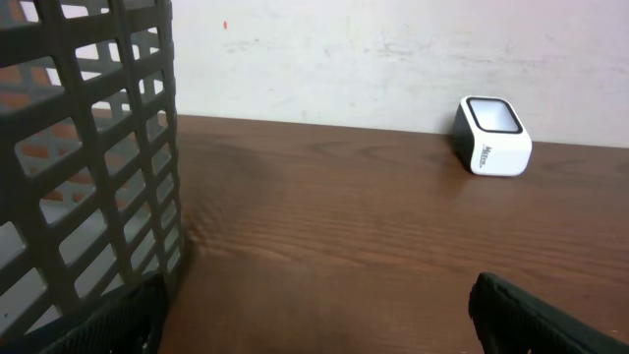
Estimate the distance that separates the point at <492, 319> and the point at <323, 62>.
A. 913 millimeters
B. 513 millimeters
Answer:
B. 513 millimeters
How far away does the point at <528, 225> sit from the point where this was shot?
A. 255 millimeters
B. 387 millimeters
Answer:
B. 387 millimeters
Would you say the point at <404, 126> is behind the point at <377, 222>, depth-wise, from the camera's view?
A. No
B. Yes
Answer:
B. Yes
Compute the depth of the point at <323, 62> in camera coordinates.
A. 288 millimeters
B. 539 millimeters
C. 1011 millimeters
D. 153 millimeters
Answer:
B. 539 millimeters
How far into the scene is the point at <492, 319>, counting from the camera?
A. 25 millimeters
B. 83 millimeters
C. 46 millimeters
D. 151 millimeters
Answer:
B. 83 millimeters
Is the point at <519, 96> at less than 400 millimeters from the camera?
A. Yes
B. No
Answer:
B. No
I want to know how far the point at <277, 213> is from the camera.
A. 373 millimeters
B. 629 millimeters
Answer:
A. 373 millimeters
